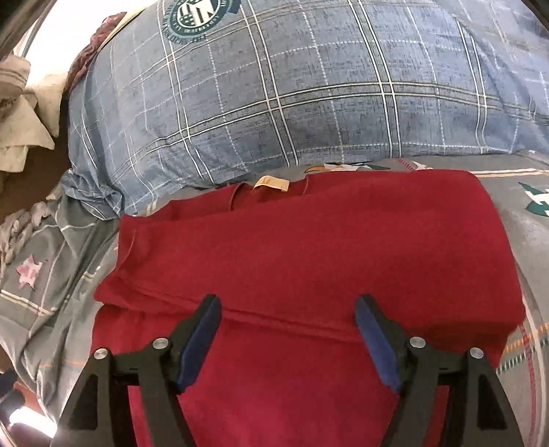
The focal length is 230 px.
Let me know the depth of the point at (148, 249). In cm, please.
22.4 centimeters
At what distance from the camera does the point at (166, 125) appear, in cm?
33.5 centimeters
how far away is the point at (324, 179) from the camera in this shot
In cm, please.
24.3 centimeters
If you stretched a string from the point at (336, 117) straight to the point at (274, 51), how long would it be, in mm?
136 millimeters
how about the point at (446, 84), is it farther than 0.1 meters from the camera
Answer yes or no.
yes
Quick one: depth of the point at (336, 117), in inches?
10.8 inches
